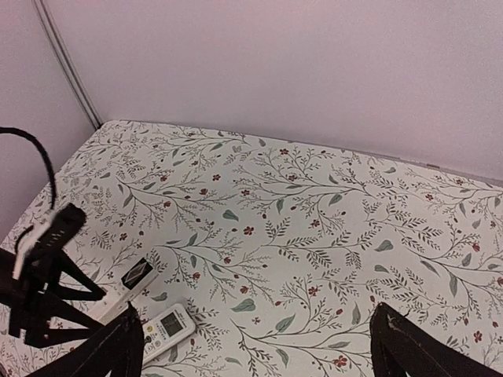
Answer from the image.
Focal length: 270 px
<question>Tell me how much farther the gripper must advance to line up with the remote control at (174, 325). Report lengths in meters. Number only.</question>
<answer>0.144</answer>
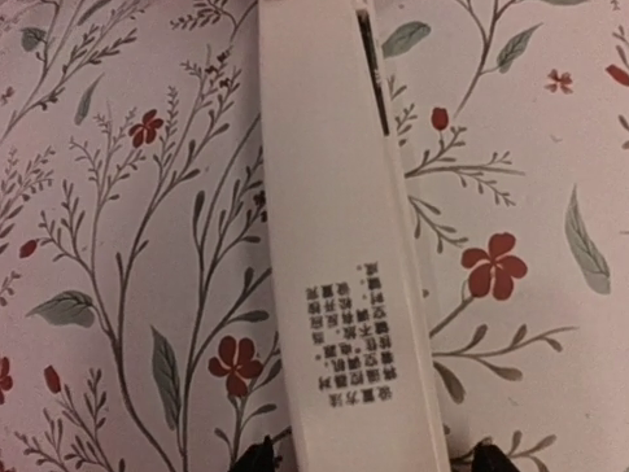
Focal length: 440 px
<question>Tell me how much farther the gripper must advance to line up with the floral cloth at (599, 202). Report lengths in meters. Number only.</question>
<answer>0.050</answer>
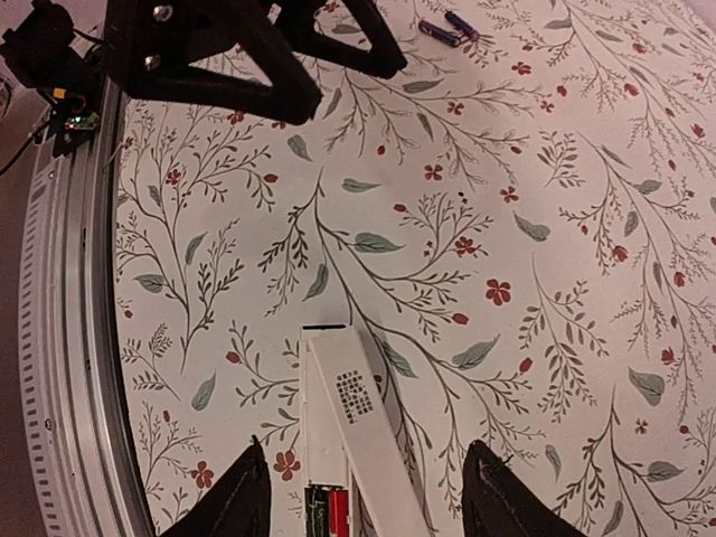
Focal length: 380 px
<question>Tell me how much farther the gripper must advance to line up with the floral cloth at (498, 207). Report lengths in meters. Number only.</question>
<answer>0.171</answer>
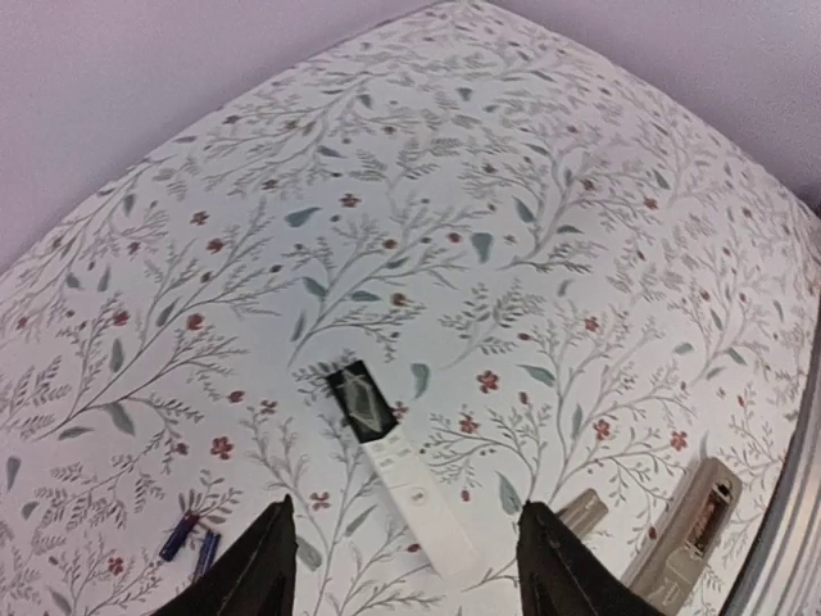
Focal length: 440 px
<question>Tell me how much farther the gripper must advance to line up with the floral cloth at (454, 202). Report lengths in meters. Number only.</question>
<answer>0.331</answer>
